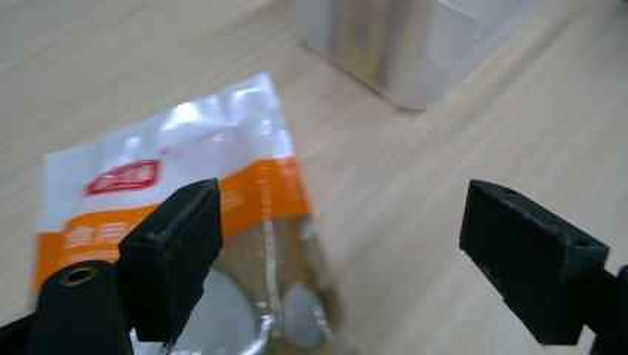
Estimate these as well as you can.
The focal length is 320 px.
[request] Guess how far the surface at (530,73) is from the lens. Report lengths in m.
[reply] 0.246
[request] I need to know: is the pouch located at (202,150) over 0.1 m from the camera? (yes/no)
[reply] yes
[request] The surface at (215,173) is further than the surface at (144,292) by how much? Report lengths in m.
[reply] 0.125
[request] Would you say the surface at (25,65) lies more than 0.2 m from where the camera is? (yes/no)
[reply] yes
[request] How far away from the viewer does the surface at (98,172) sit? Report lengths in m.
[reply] 0.205
